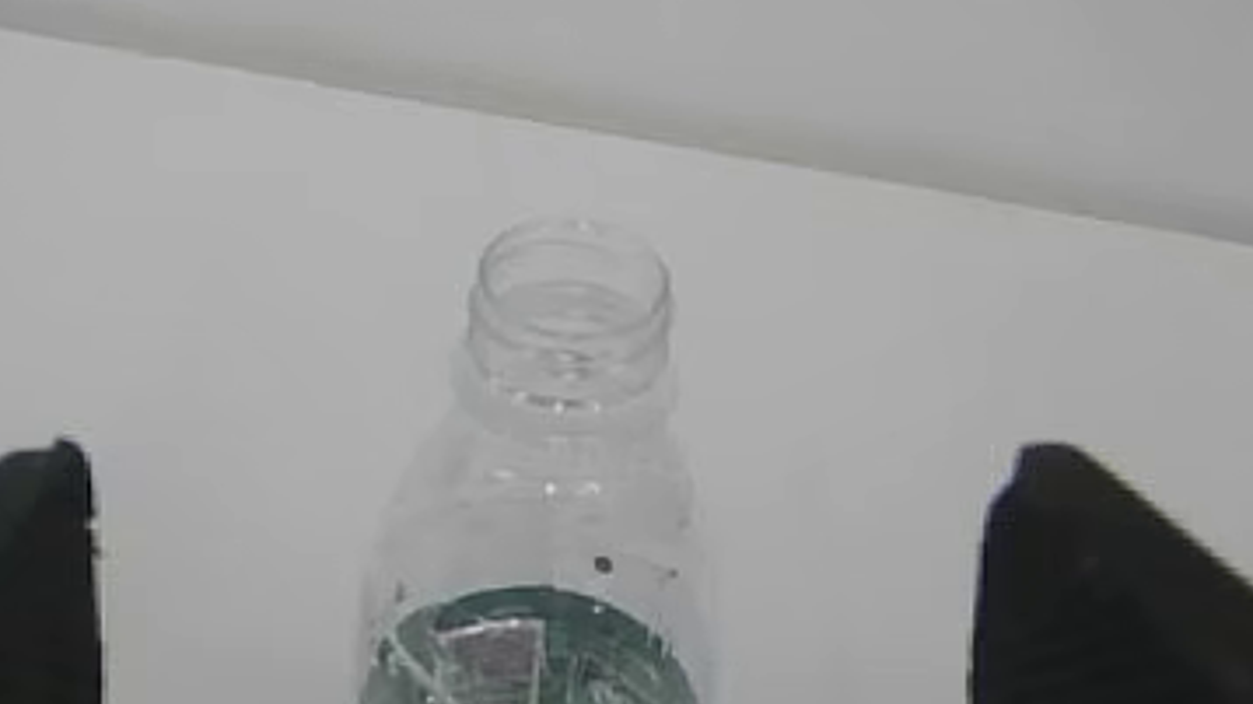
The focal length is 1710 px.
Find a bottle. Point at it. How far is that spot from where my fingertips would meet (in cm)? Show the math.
Where the fingertips would meet: pixel (530, 519), depth ~ 12.1 cm
Bottle: pixel (533, 604), depth ~ 25.9 cm
Forward = object depth - fingertip depth = 25.9 - 12.1 = 13.8 cm
Right of the fingertips ~ -0.1 cm
Down from the fingertips ~ 4.2 cm
Straight-line distance = sqrt(forward**2 + right**2 + down**2) = sqrt(13.8**2 + (-0.1)**2 + 4.2**2) = 14.4 cm
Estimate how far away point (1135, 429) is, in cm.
48.5
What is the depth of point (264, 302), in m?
0.500
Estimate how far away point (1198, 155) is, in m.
0.575
